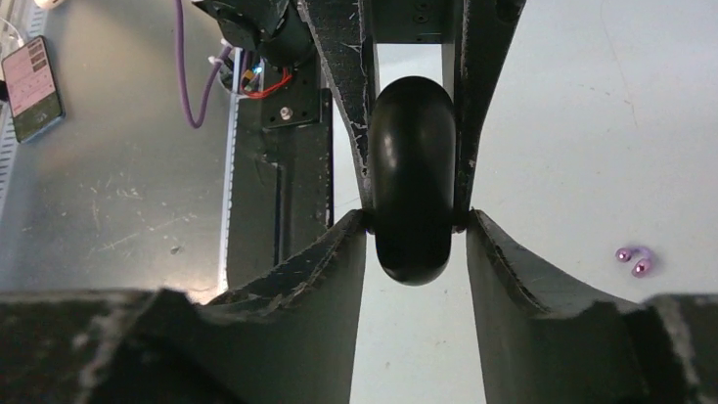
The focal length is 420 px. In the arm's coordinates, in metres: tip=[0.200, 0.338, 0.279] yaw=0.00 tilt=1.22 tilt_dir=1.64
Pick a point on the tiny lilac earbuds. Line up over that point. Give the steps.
Tiny lilac earbuds: at (636, 260)
Going straight down, the gripper lands at: (416, 219)
Gap right in the image ≈ 0.143 m
Gap up in the image ≈ 0.011 m (measured parallel to the ground, though from here the point appears below the landing spot)
Image right, in the arm's axes = (cos(yaw), sin(yaw)) = (cos(0.00), sin(0.00)) = (1.000, 0.000)
Image up, in the arm's axes = (-sin(yaw), cos(yaw)) = (0.000, 1.000)
Move = gap right × image right + gap up × image up = 0.143 × (1.000, 0.000) + 0.011 × (0.000, 1.000) = (0.143, 0.011) m
Target = tip + move = (0.200, 0.338) + (0.143, 0.011) = (0.343, 0.349) m
Length of the move = √(0.143² + 0.011²) = 0.143 m
Lined up before the move (within 0.02 m)? 0.143 ≥ 0.02, so no
